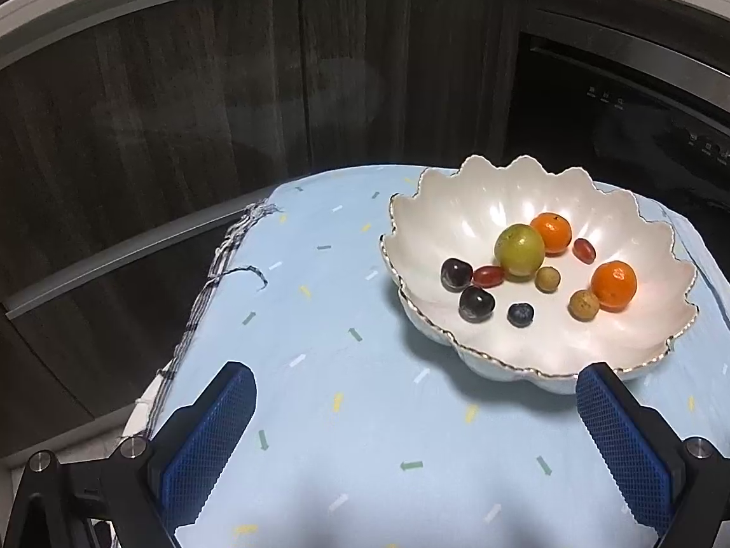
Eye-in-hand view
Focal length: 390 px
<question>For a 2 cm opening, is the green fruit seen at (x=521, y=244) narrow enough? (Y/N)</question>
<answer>N</answer>
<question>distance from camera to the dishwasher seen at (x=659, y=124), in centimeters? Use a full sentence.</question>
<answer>Along the camera's viewing axis, the dishwasher seen at (x=659, y=124) is 47.9 cm out.</answer>
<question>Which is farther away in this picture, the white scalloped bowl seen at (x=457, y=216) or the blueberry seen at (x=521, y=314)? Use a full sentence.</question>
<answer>Seen from the camera, of the white scalloped bowl seen at (x=457, y=216) and the blueberry seen at (x=521, y=314) the further one is the white scalloped bowl.</answer>
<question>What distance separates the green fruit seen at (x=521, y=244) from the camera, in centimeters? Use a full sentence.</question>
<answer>The camera's distance to the green fruit seen at (x=521, y=244) comes out to 33.9 cm.</answer>
